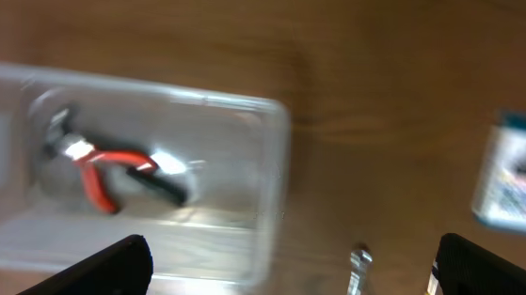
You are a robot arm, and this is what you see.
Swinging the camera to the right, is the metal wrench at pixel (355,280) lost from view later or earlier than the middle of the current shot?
later
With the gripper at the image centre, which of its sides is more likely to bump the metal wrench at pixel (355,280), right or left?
right
